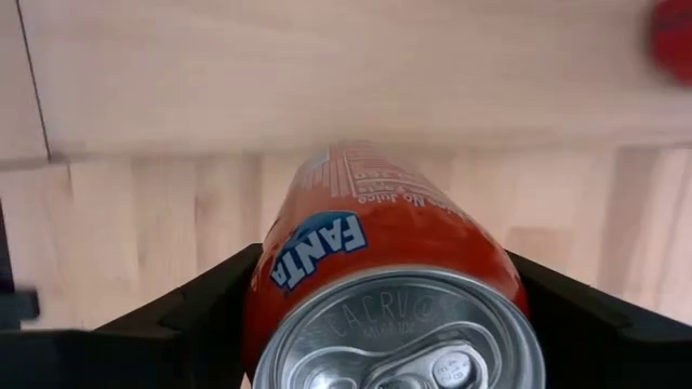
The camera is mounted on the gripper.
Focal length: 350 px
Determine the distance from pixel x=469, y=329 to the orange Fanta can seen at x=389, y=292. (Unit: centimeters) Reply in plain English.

In the real scene, pixel x=469, y=329 and the orange Fanta can seen at x=389, y=292 are separated by 1.5 centimeters, point to point.

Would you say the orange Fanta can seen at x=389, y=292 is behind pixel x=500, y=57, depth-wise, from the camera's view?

no

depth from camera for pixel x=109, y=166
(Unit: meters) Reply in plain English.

Pixel x=109, y=166 sits 0.252 meters from the camera.

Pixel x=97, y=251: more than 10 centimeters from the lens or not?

yes

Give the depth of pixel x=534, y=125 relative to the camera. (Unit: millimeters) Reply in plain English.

The z-distance from the camera to pixel x=534, y=125 is 194 millimeters.

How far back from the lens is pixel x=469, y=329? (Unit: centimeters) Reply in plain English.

The distance from the camera to pixel x=469, y=329 is 5.8 centimeters.

